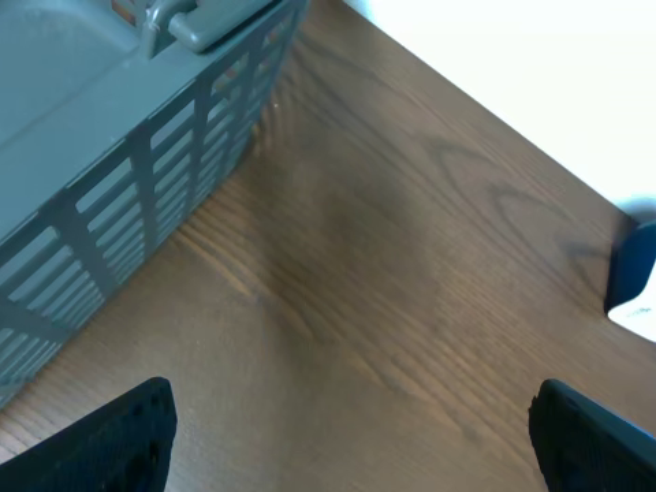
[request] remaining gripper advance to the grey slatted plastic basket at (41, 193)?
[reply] About 29 mm
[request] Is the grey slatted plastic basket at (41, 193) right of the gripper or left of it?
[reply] Left
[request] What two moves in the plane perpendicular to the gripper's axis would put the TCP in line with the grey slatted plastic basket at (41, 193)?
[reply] Left: 73 mm / up: 37 mm
